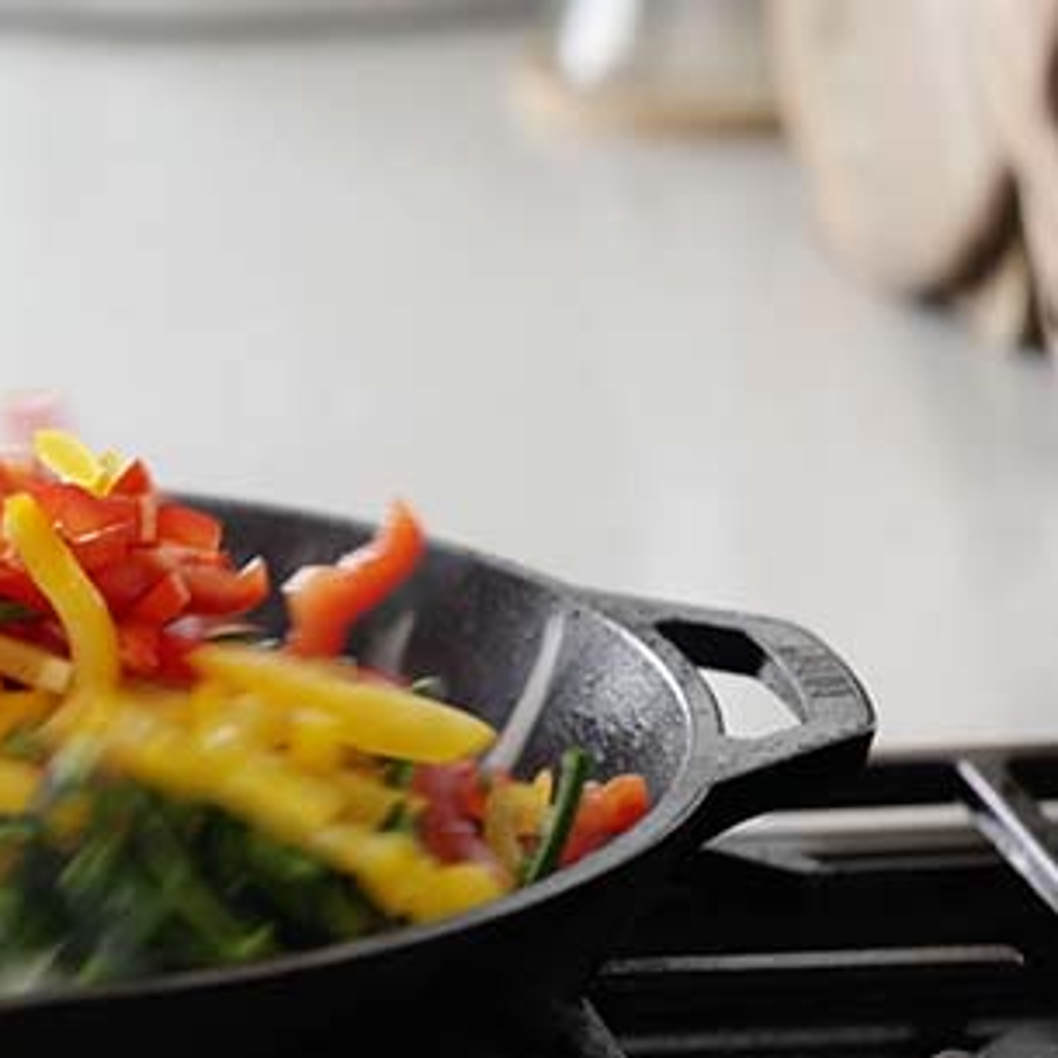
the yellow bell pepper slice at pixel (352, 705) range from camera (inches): 45.0
